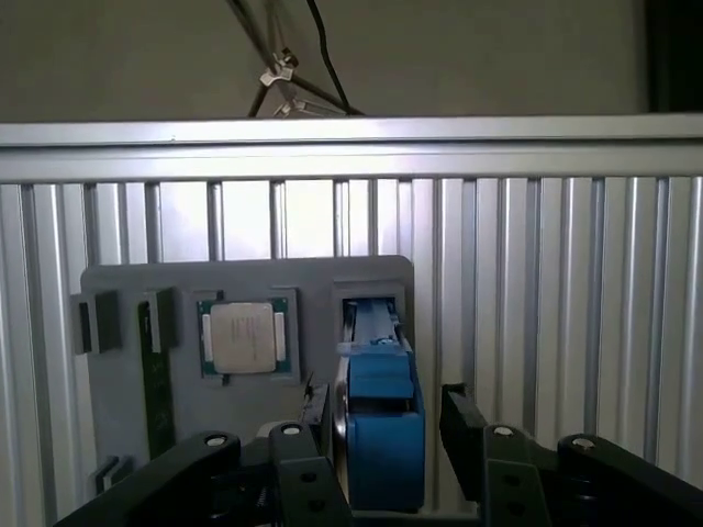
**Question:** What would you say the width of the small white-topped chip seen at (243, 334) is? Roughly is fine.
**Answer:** 4 cm

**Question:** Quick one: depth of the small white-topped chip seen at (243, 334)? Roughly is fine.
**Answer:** 25 cm

